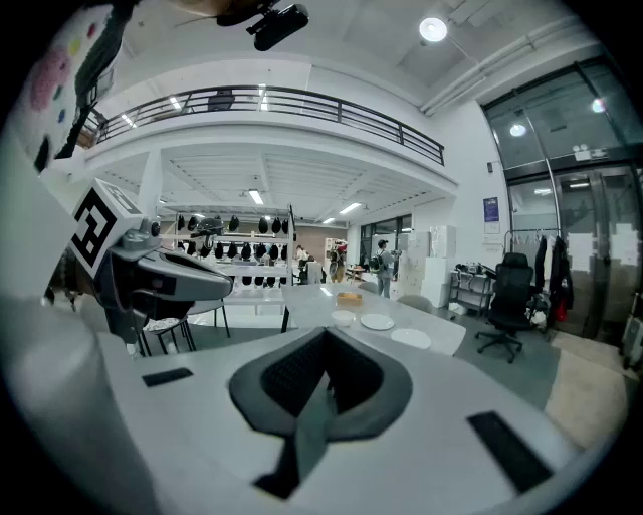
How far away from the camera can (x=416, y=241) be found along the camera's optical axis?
3.17m

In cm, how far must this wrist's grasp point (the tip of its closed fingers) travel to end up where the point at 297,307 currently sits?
77.4

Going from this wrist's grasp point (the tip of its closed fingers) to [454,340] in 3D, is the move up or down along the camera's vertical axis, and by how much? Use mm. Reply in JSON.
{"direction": "down", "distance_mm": 298}

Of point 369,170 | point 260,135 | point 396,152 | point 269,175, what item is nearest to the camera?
point 260,135

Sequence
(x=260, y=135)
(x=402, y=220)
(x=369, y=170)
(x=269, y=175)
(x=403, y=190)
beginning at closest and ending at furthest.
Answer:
1. (x=260, y=135)
2. (x=369, y=170)
3. (x=269, y=175)
4. (x=403, y=190)
5. (x=402, y=220)

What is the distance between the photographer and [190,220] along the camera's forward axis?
1.82m

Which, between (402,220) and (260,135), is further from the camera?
(402,220)

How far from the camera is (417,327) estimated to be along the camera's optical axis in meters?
0.58

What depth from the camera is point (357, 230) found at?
558.9cm

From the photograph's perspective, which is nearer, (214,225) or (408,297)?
(408,297)

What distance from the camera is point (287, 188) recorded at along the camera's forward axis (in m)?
3.54

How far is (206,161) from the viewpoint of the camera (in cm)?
203.8

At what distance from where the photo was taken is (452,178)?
237.3 cm

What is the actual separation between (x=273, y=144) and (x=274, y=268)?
1631 millimetres

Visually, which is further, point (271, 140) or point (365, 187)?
point (365, 187)

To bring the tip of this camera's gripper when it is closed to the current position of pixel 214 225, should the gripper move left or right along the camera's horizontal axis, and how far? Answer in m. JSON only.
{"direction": "left", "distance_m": 1.374}

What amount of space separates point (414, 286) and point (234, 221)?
378.0cm

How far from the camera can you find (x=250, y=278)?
7.001ft

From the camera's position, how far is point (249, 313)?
84.43 inches

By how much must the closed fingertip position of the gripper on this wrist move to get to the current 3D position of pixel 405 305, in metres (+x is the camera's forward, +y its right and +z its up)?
(0.760, 0.501, -0.290)

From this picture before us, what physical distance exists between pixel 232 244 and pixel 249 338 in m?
1.35

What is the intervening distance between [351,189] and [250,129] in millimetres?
2408

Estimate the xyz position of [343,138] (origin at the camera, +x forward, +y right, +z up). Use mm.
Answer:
(1813, 217, 1577)

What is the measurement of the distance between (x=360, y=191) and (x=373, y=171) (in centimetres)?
136.1

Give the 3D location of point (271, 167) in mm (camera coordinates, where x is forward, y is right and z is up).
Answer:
(2560, -1061, 1595)

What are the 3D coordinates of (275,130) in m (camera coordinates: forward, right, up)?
(1.563, -0.660, 1.543)

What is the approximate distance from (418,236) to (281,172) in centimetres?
326.3
